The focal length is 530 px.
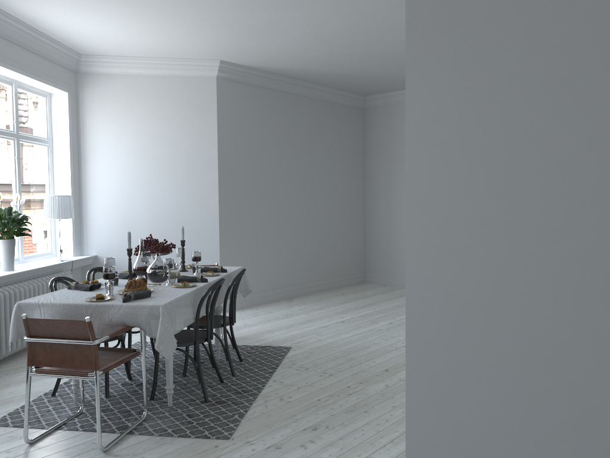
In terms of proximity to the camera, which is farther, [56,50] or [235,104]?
[235,104]

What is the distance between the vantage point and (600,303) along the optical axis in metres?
1.25

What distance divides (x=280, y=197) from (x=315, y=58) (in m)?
2.13

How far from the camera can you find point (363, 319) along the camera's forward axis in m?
6.67

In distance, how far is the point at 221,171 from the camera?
7.12 metres

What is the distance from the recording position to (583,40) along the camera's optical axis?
1251 mm

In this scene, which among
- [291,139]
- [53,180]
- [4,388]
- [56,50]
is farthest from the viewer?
[291,139]

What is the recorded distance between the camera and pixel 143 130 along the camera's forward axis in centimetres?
687

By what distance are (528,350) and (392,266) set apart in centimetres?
801

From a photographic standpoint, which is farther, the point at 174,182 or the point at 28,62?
the point at 174,182

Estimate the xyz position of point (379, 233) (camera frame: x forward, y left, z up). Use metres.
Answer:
(9.45, -1.34, -0.08)

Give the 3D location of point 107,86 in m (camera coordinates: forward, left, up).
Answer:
(6.77, 2.53, 1.82)

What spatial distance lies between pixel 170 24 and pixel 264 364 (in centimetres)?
357

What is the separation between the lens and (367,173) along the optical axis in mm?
9570

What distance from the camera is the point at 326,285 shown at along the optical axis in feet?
29.0

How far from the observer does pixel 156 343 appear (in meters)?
3.35

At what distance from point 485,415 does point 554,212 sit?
0.59 m

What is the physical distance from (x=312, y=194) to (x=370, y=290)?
189 centimetres

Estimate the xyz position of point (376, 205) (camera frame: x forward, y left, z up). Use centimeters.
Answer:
(947, -129, 42)

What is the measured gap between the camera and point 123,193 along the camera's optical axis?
686cm

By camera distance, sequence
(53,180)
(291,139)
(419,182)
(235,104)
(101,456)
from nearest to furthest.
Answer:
1. (419,182)
2. (101,456)
3. (53,180)
4. (235,104)
5. (291,139)

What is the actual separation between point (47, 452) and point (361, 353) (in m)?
2.92

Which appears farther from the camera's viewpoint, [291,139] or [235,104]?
[291,139]
